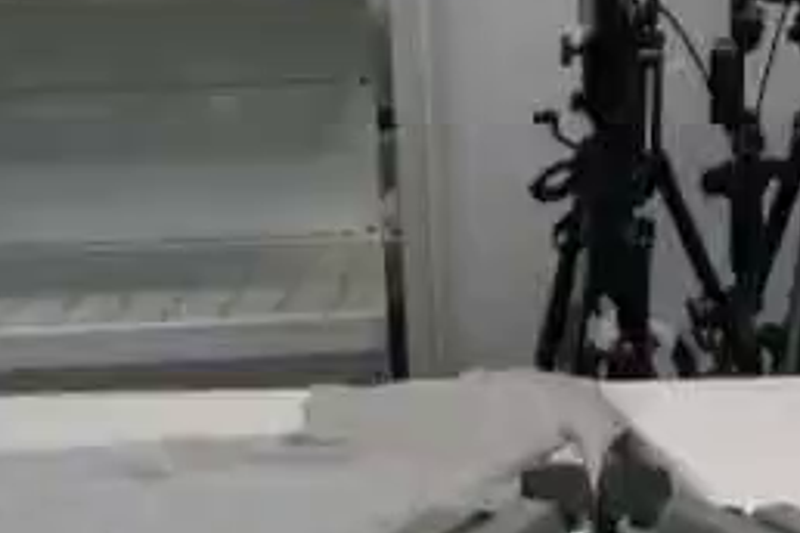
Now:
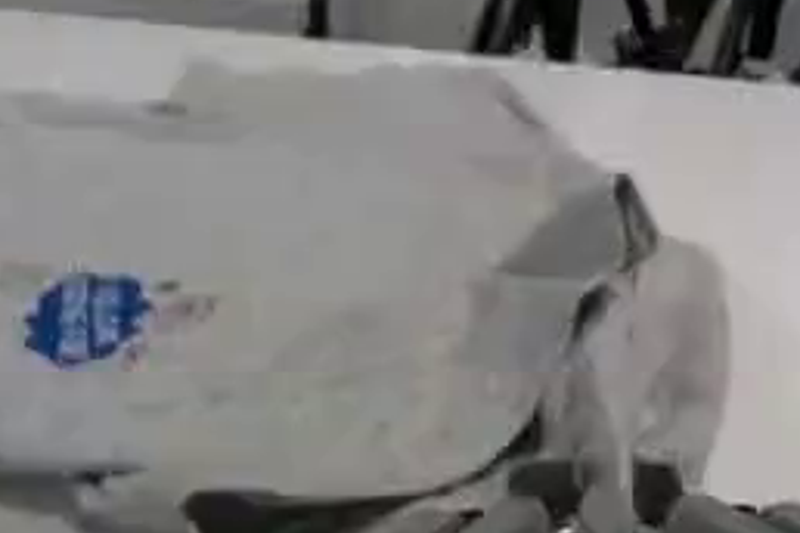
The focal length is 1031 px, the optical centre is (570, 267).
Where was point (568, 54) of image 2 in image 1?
[642, 331]
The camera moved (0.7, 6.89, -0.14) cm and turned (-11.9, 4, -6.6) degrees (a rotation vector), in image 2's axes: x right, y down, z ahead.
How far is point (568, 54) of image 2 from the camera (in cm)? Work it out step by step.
In image 1: (642, 331)
Lens distortion: small
Without the rotation = (642, 331) rotated by (11.9, -4, 6.6) degrees = (575, 120)
Shift in y = 120 - 54 = 66 px
Pixels from centre = 120 - 267 = -147 px
Depth = (focal length * move down - pixels from centre * move ahead) / shift = (1031 * 6.89 - (-147) * (-0.14)) / 66 = (7103.59 - 20.58) / 66 = 7083.01 / 66 = 107.3 cm
